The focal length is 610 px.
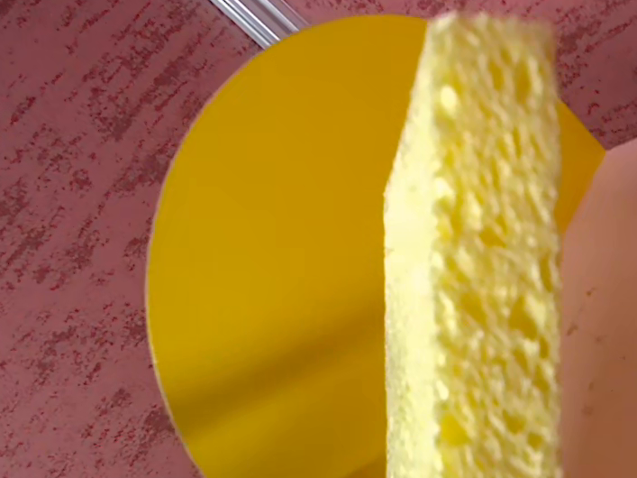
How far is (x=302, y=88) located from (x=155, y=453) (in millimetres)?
409

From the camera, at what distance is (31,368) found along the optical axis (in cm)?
53.3

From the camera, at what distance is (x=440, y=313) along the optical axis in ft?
0.23

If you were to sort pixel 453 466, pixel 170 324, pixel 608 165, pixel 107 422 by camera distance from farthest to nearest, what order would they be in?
pixel 107 422
pixel 608 165
pixel 170 324
pixel 453 466

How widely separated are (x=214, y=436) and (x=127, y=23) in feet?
1.56

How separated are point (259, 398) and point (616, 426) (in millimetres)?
112

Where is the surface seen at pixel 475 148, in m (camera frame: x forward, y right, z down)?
(0.073, 0.019, -0.010)

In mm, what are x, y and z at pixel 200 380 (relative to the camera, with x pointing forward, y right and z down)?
(198, -35, 42)

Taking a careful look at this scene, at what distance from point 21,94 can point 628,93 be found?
46.6cm

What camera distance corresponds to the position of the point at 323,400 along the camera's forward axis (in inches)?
8.14

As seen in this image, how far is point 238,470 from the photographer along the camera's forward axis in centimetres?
19.6

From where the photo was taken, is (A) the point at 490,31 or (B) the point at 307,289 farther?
(B) the point at 307,289

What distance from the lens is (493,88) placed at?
7.4 cm

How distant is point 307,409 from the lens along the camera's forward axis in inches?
8.06

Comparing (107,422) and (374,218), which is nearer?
(374,218)

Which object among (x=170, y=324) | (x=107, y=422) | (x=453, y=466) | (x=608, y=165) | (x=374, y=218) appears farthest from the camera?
(x=107, y=422)

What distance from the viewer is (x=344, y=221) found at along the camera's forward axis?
0.22m

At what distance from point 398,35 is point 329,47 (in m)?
0.03

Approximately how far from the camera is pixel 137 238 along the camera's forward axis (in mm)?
570

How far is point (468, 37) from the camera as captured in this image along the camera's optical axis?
0.07 metres

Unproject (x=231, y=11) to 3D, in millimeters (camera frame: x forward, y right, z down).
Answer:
(615, -68, -184)

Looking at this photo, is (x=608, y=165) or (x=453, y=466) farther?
(x=608, y=165)

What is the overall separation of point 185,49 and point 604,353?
0.51 metres
